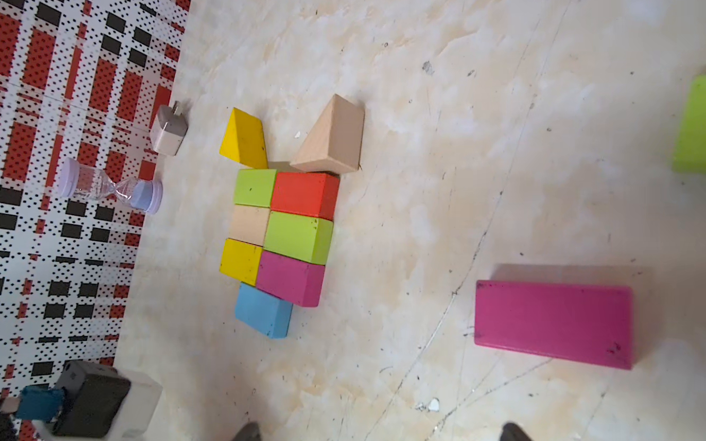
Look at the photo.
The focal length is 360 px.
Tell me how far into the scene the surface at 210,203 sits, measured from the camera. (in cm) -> 39.7cm
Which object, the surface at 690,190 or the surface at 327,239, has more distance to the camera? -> The surface at 327,239
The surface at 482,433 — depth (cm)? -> 16.3cm
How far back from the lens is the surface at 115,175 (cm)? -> 57.1cm
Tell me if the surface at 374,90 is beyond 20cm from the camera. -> Yes
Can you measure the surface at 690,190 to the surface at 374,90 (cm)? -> 18.5cm
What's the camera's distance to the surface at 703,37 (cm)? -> 13.6cm
